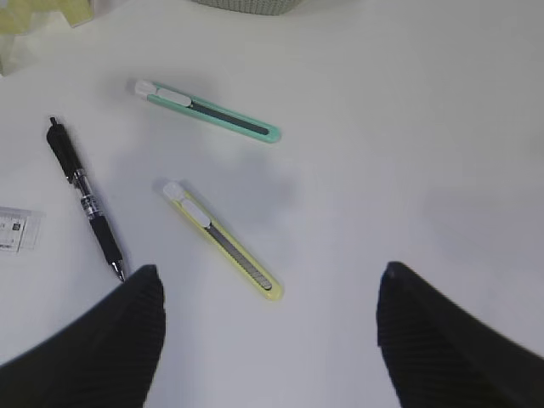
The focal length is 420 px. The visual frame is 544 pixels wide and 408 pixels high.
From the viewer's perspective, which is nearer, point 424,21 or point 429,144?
point 429,144

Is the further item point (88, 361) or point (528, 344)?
point (528, 344)

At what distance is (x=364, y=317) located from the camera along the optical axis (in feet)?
1.12

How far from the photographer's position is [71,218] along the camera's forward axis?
33.4 cm

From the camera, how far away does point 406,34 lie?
0.41 m

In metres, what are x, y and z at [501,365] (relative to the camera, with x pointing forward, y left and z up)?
(0.070, -0.038, -0.030)

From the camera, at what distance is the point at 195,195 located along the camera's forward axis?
34.9cm

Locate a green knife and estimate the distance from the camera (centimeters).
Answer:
[208,113], 35.9 centimeters

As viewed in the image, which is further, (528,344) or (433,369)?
(528,344)

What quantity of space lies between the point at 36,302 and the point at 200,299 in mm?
121

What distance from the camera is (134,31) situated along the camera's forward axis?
378 mm

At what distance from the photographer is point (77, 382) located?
6.8 centimetres

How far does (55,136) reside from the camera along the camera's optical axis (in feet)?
1.11

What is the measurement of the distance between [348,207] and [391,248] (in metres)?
0.05

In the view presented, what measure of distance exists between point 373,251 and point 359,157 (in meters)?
0.08

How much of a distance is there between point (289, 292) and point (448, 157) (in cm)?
19.1

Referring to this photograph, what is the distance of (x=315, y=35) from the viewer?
15.69 inches

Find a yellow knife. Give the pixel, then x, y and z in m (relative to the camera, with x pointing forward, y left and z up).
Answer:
[220,240], at (0.335, 0.043, -0.042)

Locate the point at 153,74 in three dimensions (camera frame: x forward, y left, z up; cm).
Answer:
(37.1, 10.6, 10.0)
